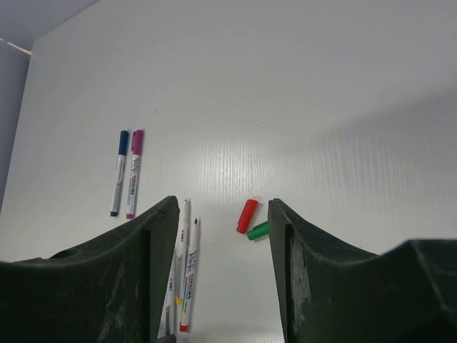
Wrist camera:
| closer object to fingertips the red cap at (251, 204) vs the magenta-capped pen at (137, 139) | The red cap. |
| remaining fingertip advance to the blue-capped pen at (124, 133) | 10 inches. |
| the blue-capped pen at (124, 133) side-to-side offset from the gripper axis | Left 7 inches. |
